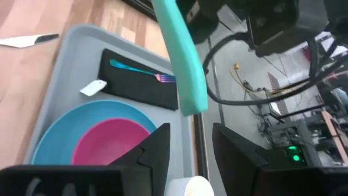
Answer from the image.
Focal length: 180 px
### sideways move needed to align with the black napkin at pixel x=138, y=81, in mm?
Left 109mm.

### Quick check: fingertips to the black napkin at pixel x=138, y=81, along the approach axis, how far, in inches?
14.1in.

